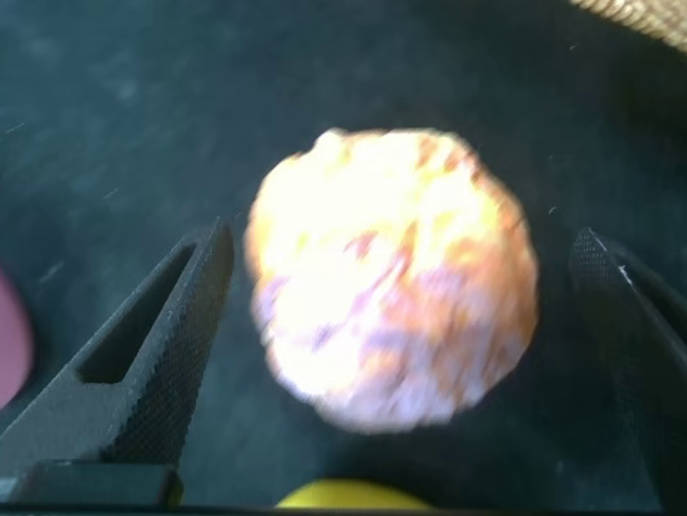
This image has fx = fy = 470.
distance camera the surface at x=335, y=341
(a) 2 inches
(b) 4 inches
b
distance camera the tuber located at x=391, y=280
(a) 2 inches
(b) 8 inches
(c) 4 inches
c
distance camera the surface at x=110, y=132
(a) 6 inches
(b) 2 inches
(c) 4 inches
a
distance camera the surface at x=382, y=95
(a) 9 inches
(b) 5 inches
(c) 2 inches
(d) 3 inches
b
